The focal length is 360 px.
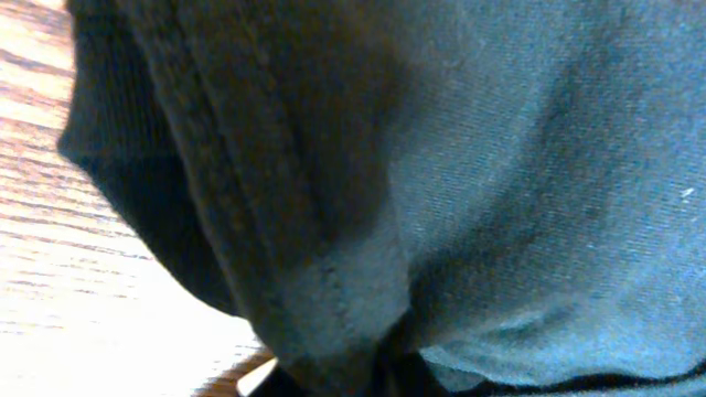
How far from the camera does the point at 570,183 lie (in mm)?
80

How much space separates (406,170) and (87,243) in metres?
0.072

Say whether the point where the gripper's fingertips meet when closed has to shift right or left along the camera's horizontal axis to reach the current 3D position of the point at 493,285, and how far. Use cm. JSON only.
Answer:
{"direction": "right", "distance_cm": 3.5}

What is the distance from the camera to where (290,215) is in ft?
0.204

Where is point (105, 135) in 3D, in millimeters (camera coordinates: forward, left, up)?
(63, 44, 11)

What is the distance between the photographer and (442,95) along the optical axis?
2.67 inches

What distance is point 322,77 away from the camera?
0.197 feet

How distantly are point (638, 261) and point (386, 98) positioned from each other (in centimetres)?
7.8

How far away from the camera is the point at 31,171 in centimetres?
7.0

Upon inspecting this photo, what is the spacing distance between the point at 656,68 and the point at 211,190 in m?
0.089

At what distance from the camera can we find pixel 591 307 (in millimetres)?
97

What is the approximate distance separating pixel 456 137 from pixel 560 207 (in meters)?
0.032

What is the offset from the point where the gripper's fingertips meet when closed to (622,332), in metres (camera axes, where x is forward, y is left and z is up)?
(0.014, -0.083, -0.007)

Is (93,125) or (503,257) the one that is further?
(503,257)

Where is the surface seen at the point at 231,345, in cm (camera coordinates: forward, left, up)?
(9.7, 3.3, -4.0)

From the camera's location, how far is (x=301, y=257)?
0.210ft

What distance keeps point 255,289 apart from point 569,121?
0.072 metres

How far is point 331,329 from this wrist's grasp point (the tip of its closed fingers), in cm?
2.8

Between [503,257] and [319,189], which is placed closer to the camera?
[319,189]

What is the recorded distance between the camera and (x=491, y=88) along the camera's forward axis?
0.069 meters

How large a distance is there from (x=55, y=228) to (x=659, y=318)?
0.162m

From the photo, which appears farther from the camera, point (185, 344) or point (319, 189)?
point (185, 344)

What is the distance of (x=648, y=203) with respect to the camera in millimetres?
83

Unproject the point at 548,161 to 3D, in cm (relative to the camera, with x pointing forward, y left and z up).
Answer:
(7.9, -4.3, 0.8)
